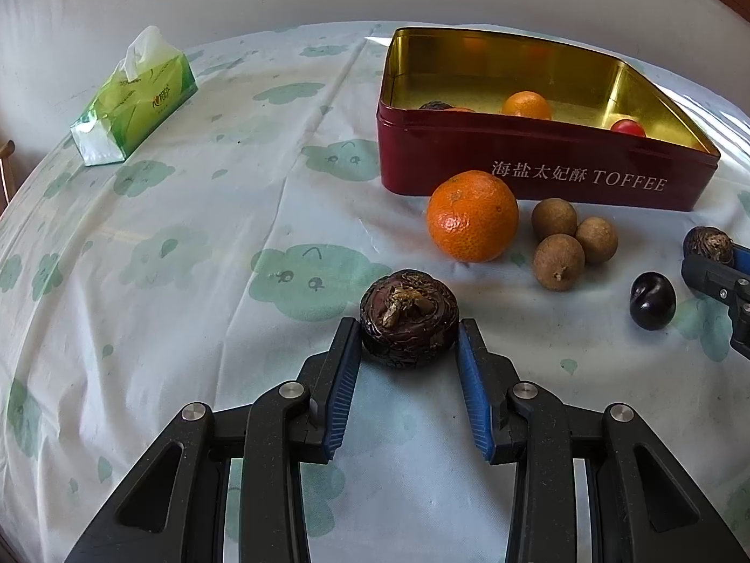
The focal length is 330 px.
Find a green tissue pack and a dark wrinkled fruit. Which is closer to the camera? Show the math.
Green tissue pack: at (151, 81), depth ≈ 23.3 cm
Dark wrinkled fruit: at (409, 312), depth ≈ 11.0 cm
Depths: 11.0 < 23.3
Closer: dark wrinkled fruit
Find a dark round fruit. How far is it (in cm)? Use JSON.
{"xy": [652, 295], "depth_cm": 11.6}
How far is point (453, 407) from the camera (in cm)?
11.0
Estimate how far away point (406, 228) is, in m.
0.166
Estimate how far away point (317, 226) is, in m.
0.166
